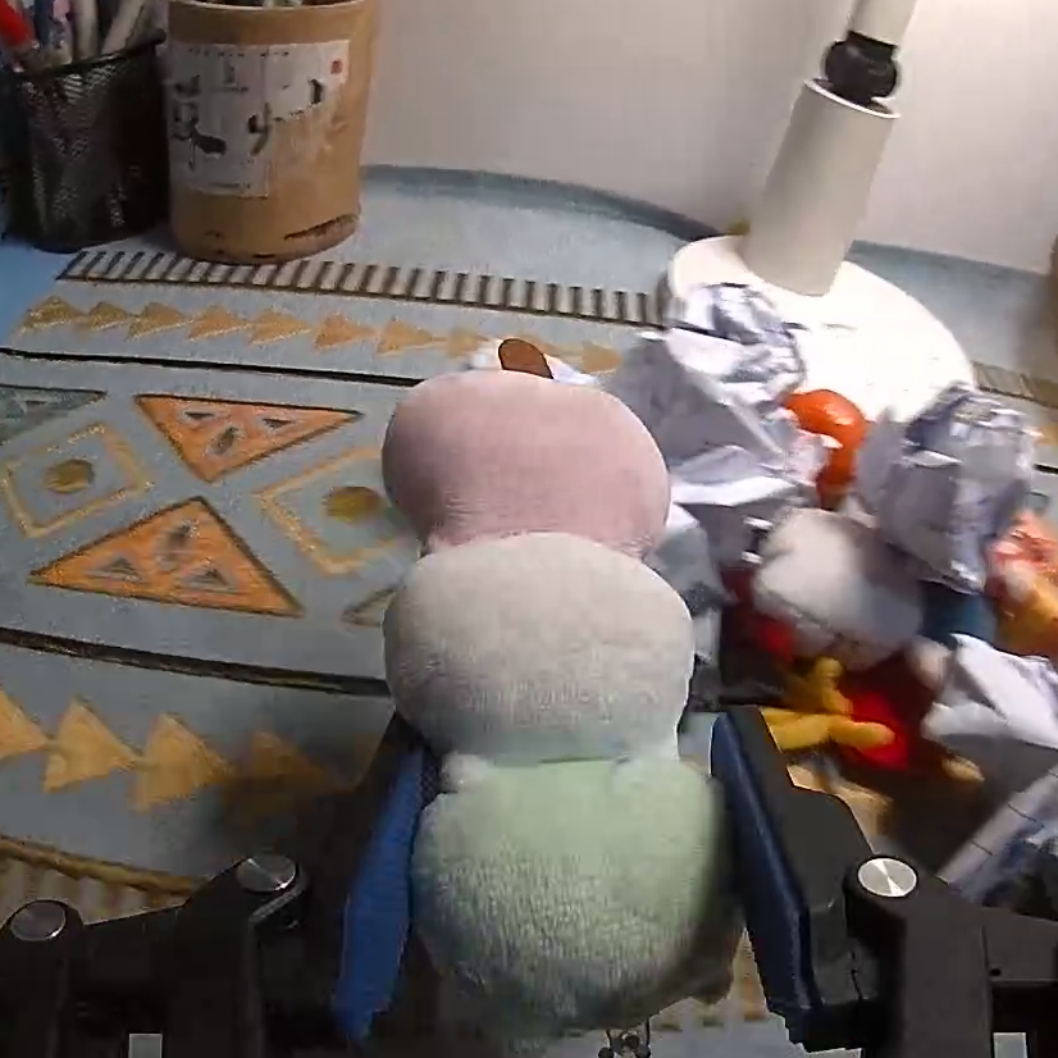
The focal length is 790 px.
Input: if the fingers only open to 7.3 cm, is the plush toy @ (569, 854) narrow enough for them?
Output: Yes
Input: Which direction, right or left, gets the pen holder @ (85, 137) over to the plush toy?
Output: Right
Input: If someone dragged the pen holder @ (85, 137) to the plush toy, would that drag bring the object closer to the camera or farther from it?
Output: Closer
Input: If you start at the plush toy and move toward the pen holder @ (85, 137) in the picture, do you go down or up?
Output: Up
